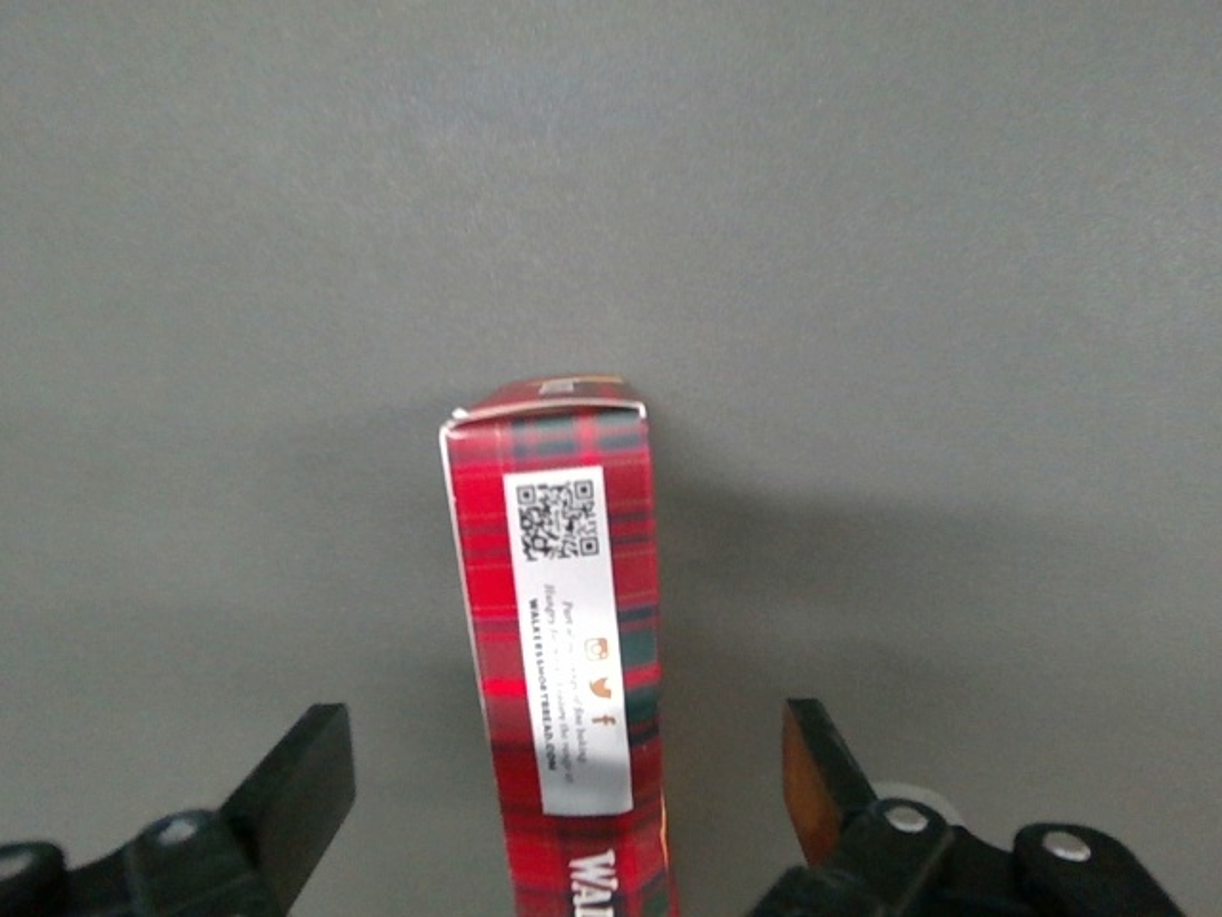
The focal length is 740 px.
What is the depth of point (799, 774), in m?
0.13
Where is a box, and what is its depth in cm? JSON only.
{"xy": [548, 472], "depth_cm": 14.7}
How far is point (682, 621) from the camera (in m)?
0.26
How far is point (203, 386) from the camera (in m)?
0.24
